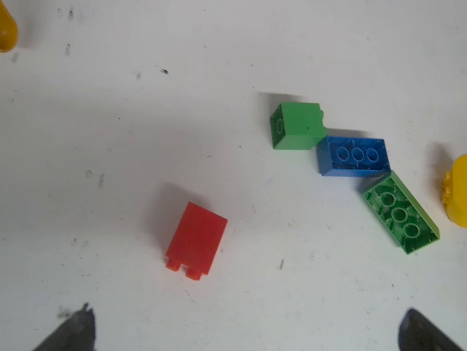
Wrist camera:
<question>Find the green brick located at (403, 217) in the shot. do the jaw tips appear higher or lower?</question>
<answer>lower</answer>
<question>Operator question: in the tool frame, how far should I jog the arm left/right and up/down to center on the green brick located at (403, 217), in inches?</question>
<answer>right by 5.7, down by 3.5</answer>
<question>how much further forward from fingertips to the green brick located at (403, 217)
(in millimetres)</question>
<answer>160</answer>
